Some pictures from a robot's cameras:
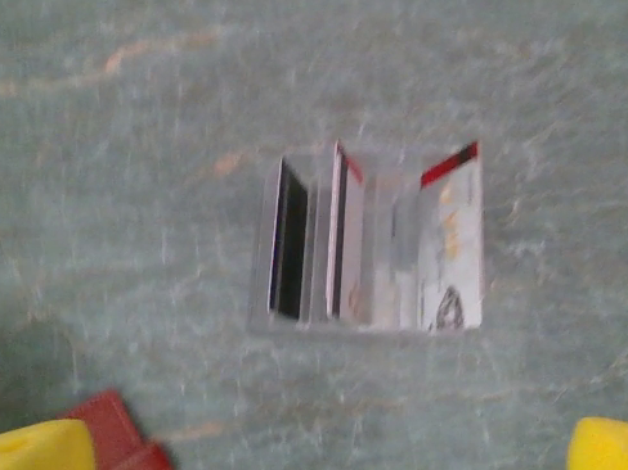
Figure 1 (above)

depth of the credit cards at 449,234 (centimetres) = 26.9
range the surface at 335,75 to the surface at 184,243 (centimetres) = 15.8
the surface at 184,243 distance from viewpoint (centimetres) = 32.5
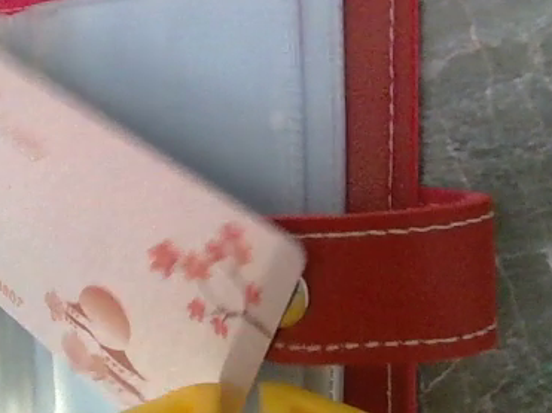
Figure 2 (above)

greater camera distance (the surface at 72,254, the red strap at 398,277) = surface at 72,254
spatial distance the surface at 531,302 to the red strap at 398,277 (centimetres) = 2.5
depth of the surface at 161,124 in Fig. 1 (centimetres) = 34.8
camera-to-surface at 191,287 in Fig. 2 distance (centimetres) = 9.0
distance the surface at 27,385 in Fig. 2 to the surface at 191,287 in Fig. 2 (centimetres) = 5.7
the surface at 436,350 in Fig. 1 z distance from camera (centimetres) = 30.7
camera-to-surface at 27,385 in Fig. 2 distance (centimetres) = 12.2
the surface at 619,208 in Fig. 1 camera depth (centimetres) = 33.3
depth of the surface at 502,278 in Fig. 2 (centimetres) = 9.4
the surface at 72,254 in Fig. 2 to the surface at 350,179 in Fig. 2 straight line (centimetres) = 5.1
